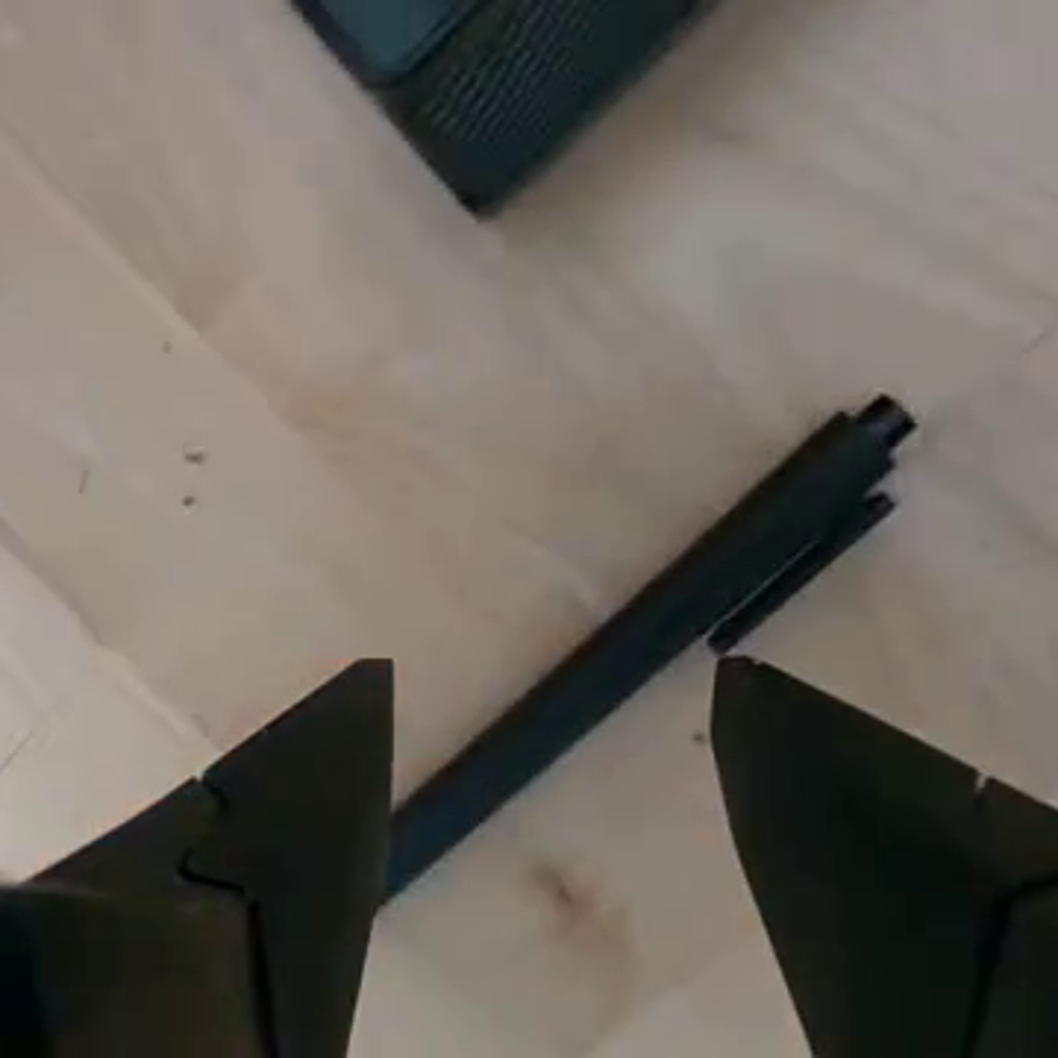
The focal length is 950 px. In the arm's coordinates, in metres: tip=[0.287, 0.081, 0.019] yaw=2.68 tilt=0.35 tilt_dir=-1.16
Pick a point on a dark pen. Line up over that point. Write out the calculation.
Dark pen: at (648, 648)
Where the gripper would land: (585, 637)
Offset right in the image ~ 0.008 m
Offset up in the image ~ 0.000 m
Image right, in the arm's axes = (cos(yaw), sin(yaw)) = (cos(2.68), sin(2.68)) = (-0.895, 0.445)
Image up, in the arm's axes = (-sin(yaw), cos(yaw)) = (-0.445, -0.895)
Move = offset right * image right + offset up * image up = 0.008 * (-0.895, 0.445) + 0.000 * (-0.445, -0.895) = (-0.007, 0.004) m
Target = tip + move = (0.287, 0.081) + (-0.007, 0.004) = (0.280, 0.085) m
Length of the move = sqrt((-0.007)**2 + 0.004**2) = 0.008 m
Lined up already (within 0.02 m)? 0.008 < 0.02, so yes
